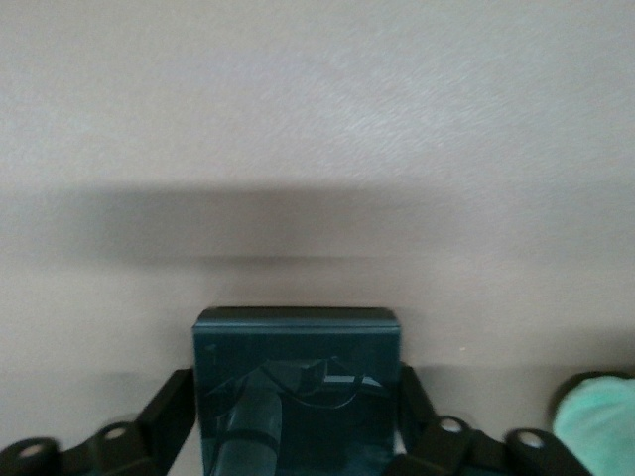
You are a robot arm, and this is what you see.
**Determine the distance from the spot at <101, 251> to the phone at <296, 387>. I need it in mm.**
Approximately 85 millimeters.

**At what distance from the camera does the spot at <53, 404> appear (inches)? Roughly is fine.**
Approximately 6 inches.

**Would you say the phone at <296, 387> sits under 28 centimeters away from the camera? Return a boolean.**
True

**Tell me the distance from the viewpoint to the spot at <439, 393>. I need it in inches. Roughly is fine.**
Approximately 6 inches.

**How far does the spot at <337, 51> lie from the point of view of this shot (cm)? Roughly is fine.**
Approximately 13 centimeters.

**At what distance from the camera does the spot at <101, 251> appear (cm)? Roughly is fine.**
Approximately 14 centimeters.

